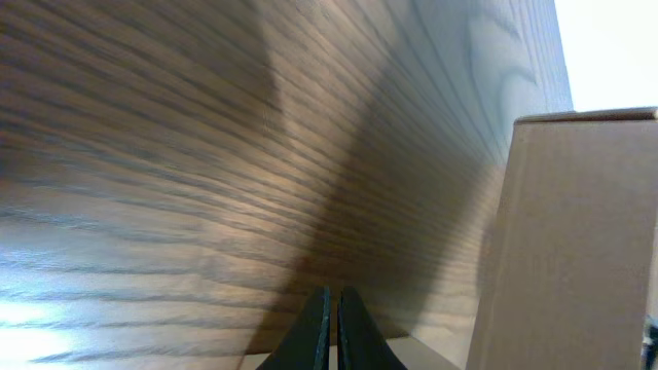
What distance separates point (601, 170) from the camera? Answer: Maybe 0.094 meters.
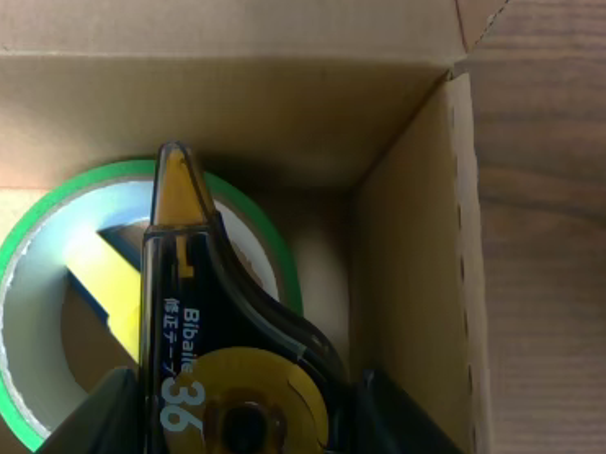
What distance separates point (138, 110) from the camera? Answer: Maybe 0.129 meters.
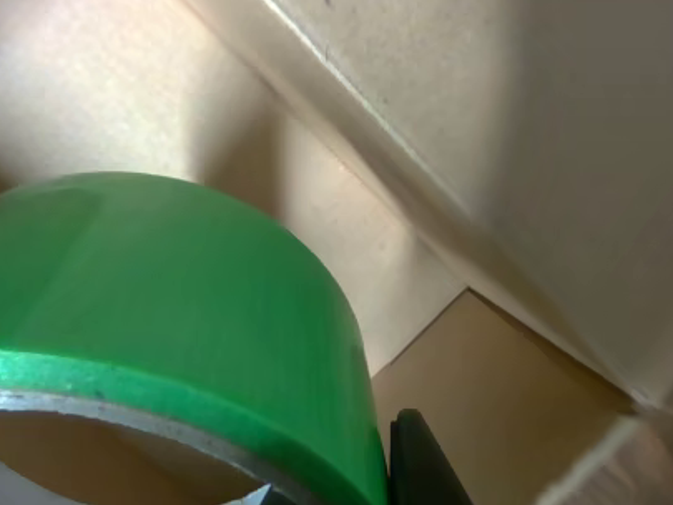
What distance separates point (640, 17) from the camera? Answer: Maybe 0.097 meters.
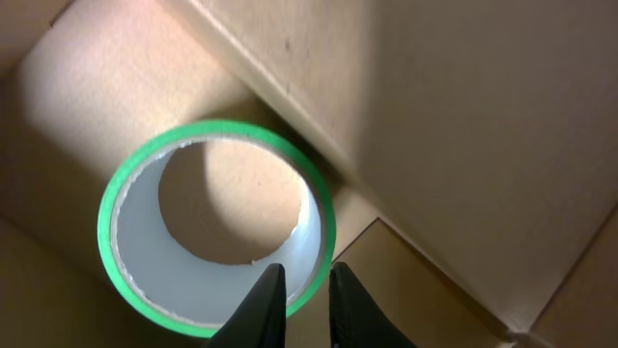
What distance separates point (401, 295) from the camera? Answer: Maybe 0.129 meters.
